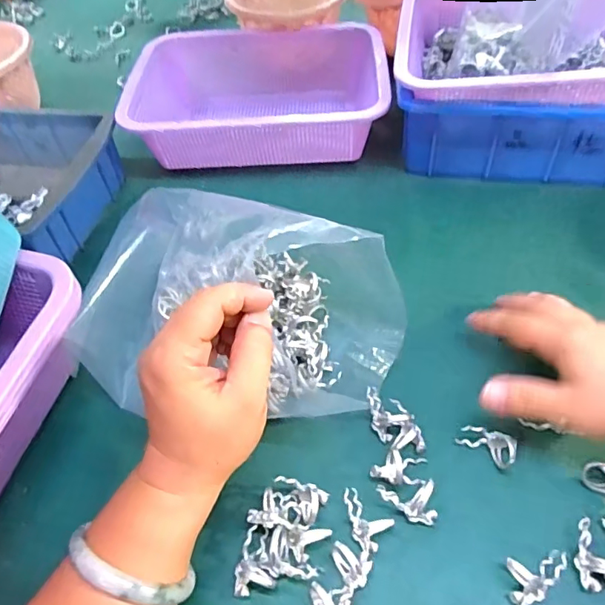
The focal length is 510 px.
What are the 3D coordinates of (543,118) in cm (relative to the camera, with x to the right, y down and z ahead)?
(21.2, -16.2, 45.4)

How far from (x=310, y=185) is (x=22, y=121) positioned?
11.79 inches

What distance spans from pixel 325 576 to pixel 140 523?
0.12 m

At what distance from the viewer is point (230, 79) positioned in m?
0.61

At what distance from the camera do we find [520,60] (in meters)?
0.48

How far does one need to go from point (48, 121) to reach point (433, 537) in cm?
51.4

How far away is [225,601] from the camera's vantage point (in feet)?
0.96

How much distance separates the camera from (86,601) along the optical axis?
245mm

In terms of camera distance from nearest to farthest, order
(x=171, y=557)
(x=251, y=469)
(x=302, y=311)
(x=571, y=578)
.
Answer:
(x=171, y=557)
(x=571, y=578)
(x=251, y=469)
(x=302, y=311)

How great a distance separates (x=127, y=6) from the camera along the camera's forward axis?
80.8 centimetres

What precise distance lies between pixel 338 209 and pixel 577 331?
25.7 cm

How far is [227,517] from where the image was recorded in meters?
0.33

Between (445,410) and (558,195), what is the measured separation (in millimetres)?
263

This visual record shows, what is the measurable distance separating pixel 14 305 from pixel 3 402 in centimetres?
8.2

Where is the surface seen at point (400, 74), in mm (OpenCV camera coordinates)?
(88, -204, 462)

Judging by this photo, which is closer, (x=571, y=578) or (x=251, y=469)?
(x=571, y=578)

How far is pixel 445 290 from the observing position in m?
0.43

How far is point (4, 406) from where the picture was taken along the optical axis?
292 millimetres

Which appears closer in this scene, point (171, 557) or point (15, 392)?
point (171, 557)

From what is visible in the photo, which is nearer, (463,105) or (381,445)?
(381,445)

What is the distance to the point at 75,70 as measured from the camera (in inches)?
27.94

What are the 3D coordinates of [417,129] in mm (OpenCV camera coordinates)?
(107, -161, 480)

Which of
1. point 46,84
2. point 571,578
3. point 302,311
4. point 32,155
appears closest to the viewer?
point 571,578
